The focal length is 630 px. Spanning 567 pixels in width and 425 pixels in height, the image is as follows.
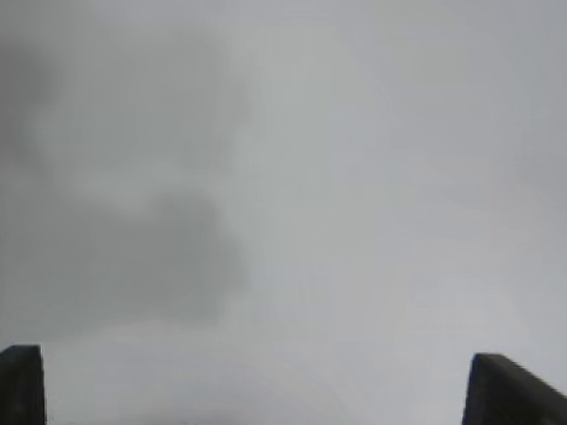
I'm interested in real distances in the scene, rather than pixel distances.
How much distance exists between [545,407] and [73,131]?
0.251m

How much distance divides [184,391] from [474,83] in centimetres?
19.7

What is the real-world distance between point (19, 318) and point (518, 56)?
26.2 cm

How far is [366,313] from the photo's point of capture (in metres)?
0.296

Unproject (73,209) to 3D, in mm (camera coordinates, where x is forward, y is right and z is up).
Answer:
(294, -99, 1)

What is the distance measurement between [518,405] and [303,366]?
0.199 m

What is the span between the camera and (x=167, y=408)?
0.292 metres

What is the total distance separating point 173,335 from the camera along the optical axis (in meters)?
0.293

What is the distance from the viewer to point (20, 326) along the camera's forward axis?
29.2cm

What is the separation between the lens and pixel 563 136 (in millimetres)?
302

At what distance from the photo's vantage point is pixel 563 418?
0.312ft

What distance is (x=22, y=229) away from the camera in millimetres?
294

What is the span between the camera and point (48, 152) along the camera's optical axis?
0.969 feet

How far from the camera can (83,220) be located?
0.294 meters

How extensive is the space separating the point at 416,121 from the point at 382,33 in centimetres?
4.4

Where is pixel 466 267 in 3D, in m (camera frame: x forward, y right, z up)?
(0.298, 0.085, -0.026)

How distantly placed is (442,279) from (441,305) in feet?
0.040

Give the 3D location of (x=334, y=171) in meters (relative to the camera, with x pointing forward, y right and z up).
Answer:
(0.298, 0.024, 0.019)
